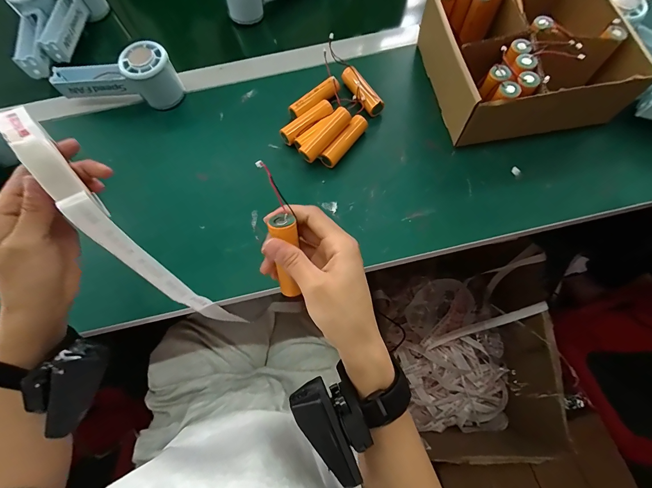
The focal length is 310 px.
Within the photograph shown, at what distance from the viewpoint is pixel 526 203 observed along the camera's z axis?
358 mm

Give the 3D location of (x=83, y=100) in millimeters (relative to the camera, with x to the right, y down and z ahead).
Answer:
(-325, -193, 421)

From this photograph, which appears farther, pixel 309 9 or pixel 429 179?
pixel 309 9

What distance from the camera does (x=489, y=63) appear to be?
1.127 feet

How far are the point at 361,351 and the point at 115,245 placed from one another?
205 millimetres

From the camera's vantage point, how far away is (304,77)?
0.430 meters

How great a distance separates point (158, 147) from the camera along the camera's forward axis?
0.406 meters

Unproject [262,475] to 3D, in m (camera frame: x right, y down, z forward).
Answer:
(-0.045, 0.165, 0.224)

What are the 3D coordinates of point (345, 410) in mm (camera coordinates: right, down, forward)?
(14, 116, 219)

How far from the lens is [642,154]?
0.371 metres

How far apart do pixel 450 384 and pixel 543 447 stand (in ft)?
0.703

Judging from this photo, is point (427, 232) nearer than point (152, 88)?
Yes

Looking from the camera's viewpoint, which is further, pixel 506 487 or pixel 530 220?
pixel 506 487

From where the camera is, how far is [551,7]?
0.412m

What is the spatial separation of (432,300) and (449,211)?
0.485m

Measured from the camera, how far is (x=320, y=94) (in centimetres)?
40.0

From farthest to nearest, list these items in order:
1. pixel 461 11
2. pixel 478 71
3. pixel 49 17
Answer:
pixel 49 17, pixel 461 11, pixel 478 71

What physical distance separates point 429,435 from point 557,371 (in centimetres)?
32.4

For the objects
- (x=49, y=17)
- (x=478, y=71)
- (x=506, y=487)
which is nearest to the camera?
(x=478, y=71)

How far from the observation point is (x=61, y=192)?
226 mm

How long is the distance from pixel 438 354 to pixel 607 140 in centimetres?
60.6

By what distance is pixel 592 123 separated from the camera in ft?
1.249

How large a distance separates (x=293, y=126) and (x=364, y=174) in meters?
0.106
